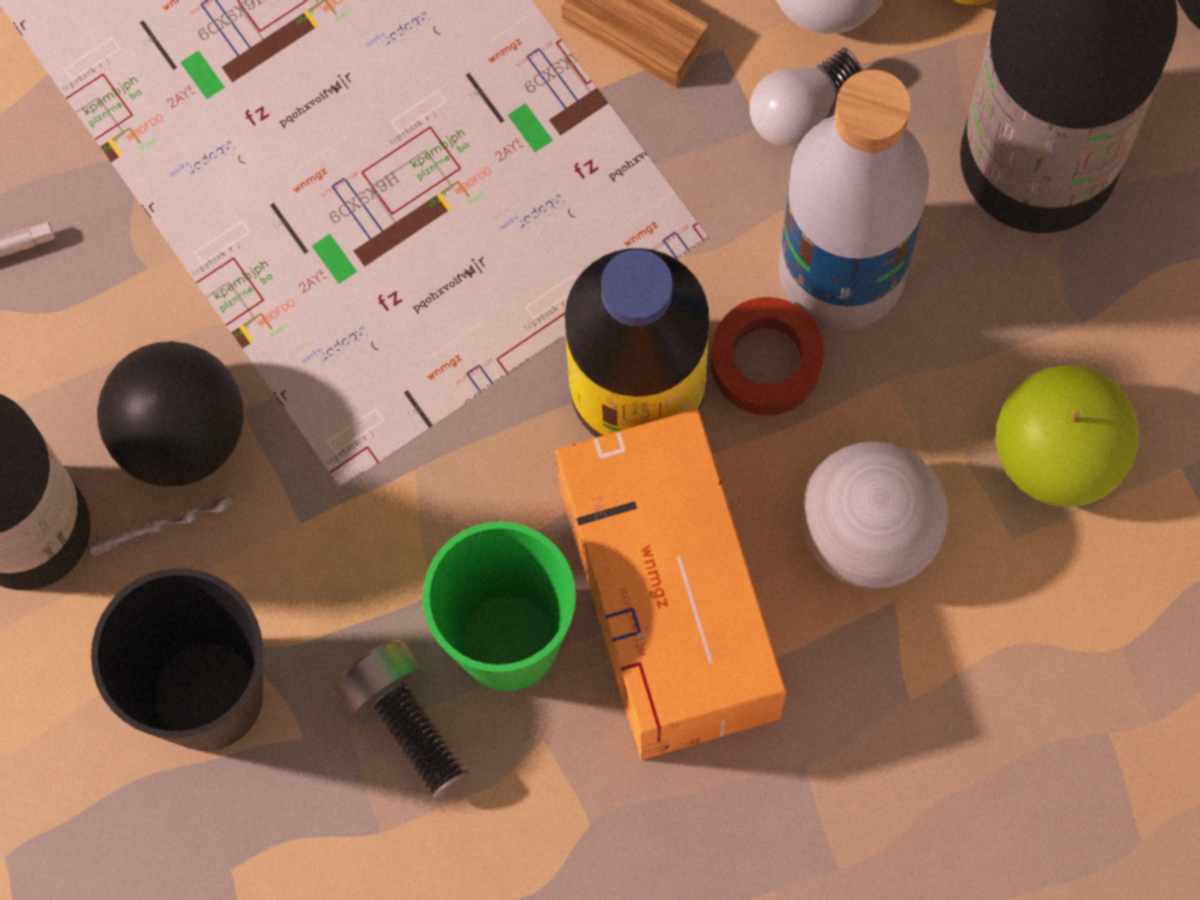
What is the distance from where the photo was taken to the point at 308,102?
1.680 meters

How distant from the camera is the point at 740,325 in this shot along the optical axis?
1.631 metres

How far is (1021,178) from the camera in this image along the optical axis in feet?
5.226

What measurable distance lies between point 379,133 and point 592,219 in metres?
0.110

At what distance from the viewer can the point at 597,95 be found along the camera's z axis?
1679 millimetres

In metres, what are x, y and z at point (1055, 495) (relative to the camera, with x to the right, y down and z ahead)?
(0.206, 0.021, 1.589)

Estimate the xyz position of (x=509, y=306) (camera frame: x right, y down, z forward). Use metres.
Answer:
(-0.043, -0.067, 1.654)

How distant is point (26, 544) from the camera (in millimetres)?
1547

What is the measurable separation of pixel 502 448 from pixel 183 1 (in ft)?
0.888

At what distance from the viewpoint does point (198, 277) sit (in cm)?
166.0

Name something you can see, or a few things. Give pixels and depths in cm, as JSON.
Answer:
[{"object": "block", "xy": [642, 33], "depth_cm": 166.3}]

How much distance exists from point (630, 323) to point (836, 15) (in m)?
0.238

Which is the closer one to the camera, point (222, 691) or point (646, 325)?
point (646, 325)

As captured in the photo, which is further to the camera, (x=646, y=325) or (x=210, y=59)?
(x=210, y=59)

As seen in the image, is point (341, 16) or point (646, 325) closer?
point (646, 325)

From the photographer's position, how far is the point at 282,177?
1671mm

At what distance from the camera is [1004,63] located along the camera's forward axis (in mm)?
1498

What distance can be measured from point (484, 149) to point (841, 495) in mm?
254
